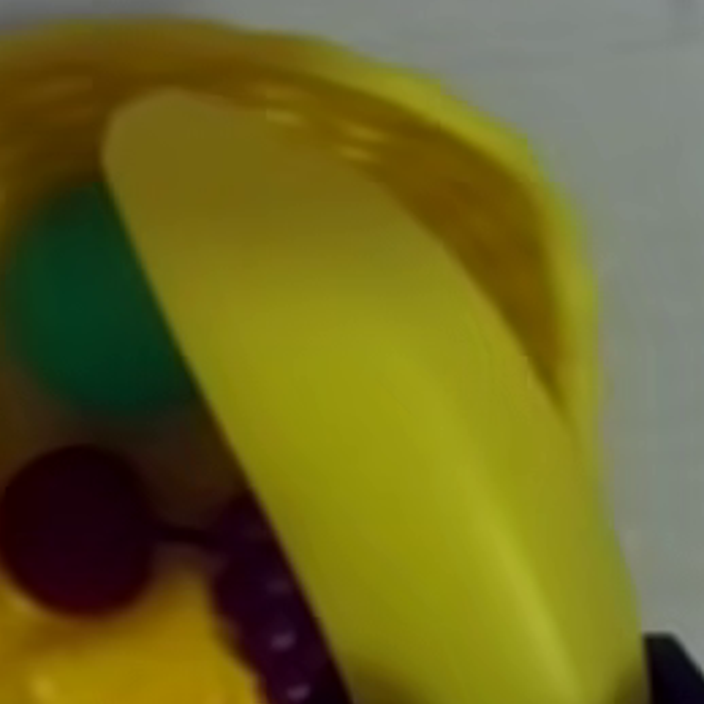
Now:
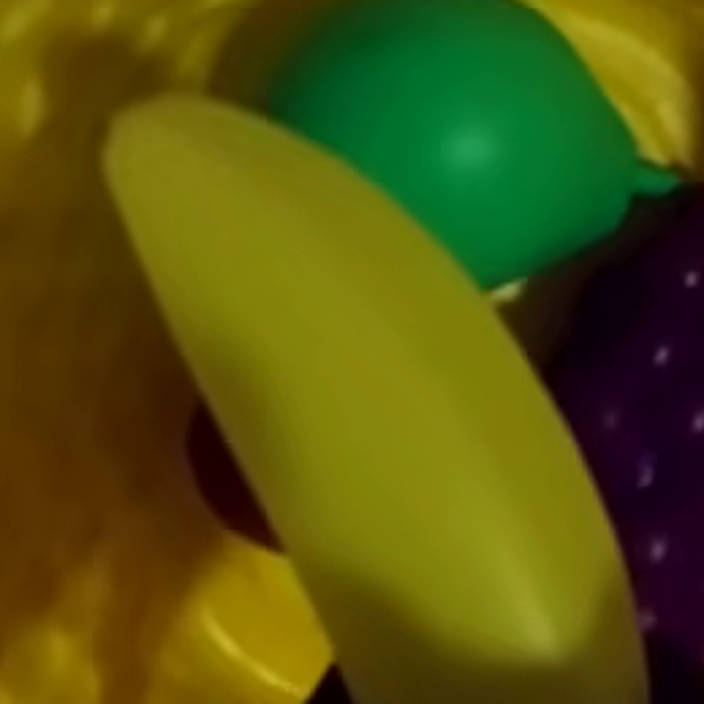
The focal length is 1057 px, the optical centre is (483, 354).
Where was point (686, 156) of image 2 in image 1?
hidden
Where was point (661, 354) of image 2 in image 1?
hidden
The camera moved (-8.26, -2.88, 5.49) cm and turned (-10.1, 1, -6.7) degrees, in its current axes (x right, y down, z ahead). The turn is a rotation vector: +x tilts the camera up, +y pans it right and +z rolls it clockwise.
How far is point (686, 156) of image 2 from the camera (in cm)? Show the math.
Same point in image 1: hidden, so can't triangulate
Depth by eye ≈ 23.2 cm
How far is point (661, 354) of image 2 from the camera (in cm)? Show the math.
Same point in image 1: hidden, so can't triangulate
Depth by eye ≈ 22.0 cm
